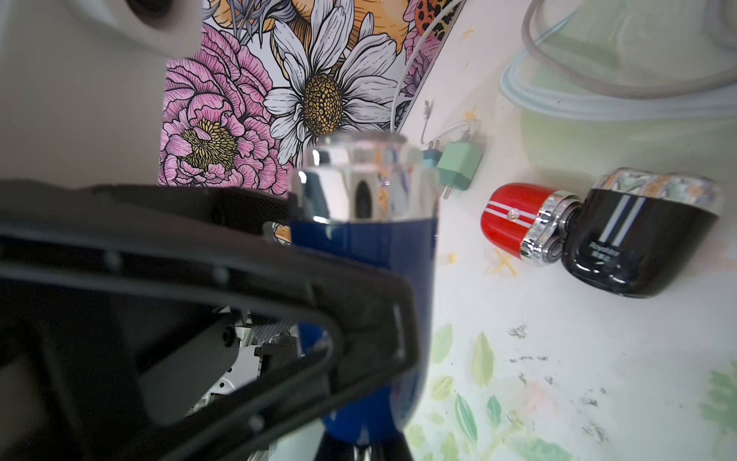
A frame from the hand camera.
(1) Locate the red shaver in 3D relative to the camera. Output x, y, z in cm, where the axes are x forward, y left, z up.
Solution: [20.1, -13.2, 2.0]
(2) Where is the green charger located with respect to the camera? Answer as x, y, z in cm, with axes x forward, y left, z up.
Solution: [29.2, -11.4, 9.1]
